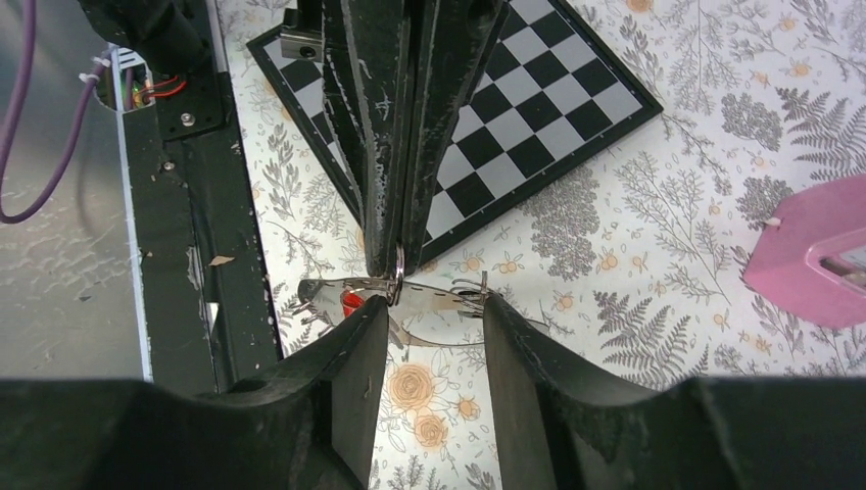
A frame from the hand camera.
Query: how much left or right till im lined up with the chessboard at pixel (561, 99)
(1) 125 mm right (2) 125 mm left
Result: 1
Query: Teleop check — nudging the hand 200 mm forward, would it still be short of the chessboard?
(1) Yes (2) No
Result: 1
